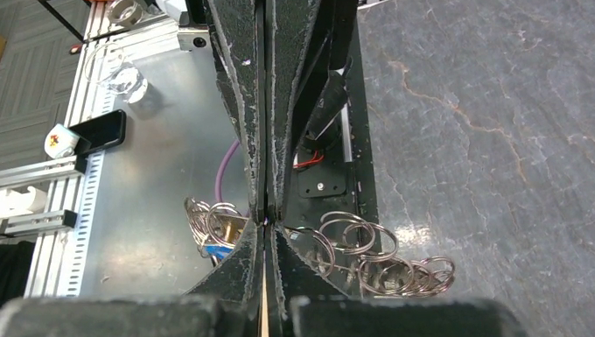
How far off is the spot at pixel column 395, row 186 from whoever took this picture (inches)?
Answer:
About 20.9 inches.
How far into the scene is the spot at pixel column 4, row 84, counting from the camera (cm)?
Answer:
The depth is 226.7 centimeters.
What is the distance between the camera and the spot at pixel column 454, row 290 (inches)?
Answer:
It's roughly 18.2 inches from the lens.
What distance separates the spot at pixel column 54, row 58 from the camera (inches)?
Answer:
I'd say 87.3 inches.
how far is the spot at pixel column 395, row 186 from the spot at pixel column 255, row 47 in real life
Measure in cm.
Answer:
Just about 44.3 centimeters.
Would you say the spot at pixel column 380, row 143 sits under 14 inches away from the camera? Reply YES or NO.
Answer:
NO
